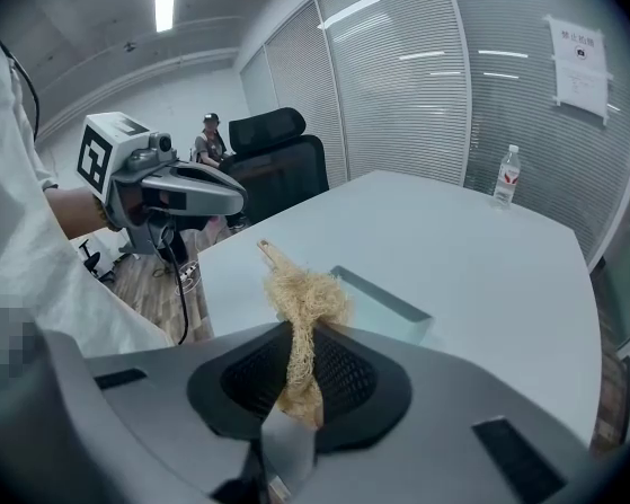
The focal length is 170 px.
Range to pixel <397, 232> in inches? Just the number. 14.7
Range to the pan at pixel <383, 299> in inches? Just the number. 9.5
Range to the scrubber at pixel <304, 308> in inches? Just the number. 4.2
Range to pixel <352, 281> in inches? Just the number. 11.0
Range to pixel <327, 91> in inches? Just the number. 43.4
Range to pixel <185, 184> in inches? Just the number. 4.8
